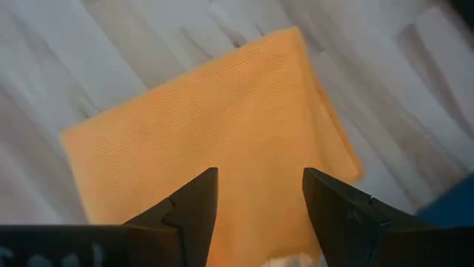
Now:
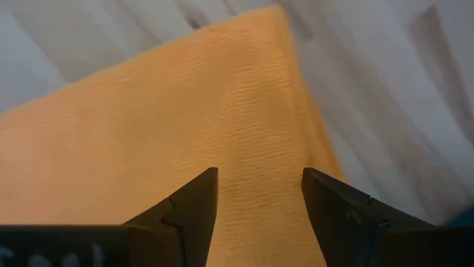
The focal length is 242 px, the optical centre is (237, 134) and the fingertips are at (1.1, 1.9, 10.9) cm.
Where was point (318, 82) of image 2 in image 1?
[331, 84]
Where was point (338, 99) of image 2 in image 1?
[348, 96]
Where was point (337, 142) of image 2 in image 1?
[350, 129]
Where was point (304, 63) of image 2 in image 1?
[319, 70]
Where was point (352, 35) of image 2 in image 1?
[354, 48]
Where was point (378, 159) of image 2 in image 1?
[384, 141]
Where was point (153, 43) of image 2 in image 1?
[205, 59]
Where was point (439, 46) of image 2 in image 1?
[421, 52]
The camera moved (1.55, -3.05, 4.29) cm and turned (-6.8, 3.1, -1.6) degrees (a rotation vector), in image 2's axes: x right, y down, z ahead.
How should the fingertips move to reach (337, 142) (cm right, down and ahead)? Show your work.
In image 1: (350, 129)
Lens distortion: small
Without the rotation = (350, 129) rotated by (6.8, -3.1, 1.6) degrees = (336, 103)
Disparity in y = 103 − 142 = -39 px
Pixels from centre = 103 − 134 = -31 px
Depth = (focal length × move down − pixels from centre × move ahead) ÷ disparity = (242 × (-3.05) − (-31) × 4.29) ÷ (-39) = (-738.1 − (-132.99)) ÷ (-39) = -605.11 ÷ (-39) = 15.5 cm
Right of the camera = (x − centre x) × depth ÷ focal length = (337 − 237) × 15.5 ÷ 242 = 6.4 cm
Down from the camera = (y − centre y) × depth ÷ focal length = (142 − 134) × 15.5 ÷ 242 = 0.5 cm
Offset = (right, down, depth) − fingertips = (6.4, 0.5, 15.5) − (1.1, 1.9, 10.9) = (5.3, -1.4, 4.6) cm
Is that point where the fingertips would close? no
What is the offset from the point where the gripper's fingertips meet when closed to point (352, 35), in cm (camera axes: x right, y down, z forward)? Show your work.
In image 1: (354, 48)
Lens distortion: small, but the parallax is too slight for a reliable depth
Depth ≈ 14.0 cm
Right of the camera ≈ 6.8 cm
Down from the camera ≈ -5.8 cm
Offset = (right, down, depth) − fingertips = (6.8, -5.8, 14.0) − (1.1, 1.9, 10.9) = (5.7, -7.7, 3.1) cm
Is that point where the fingertips would close? no
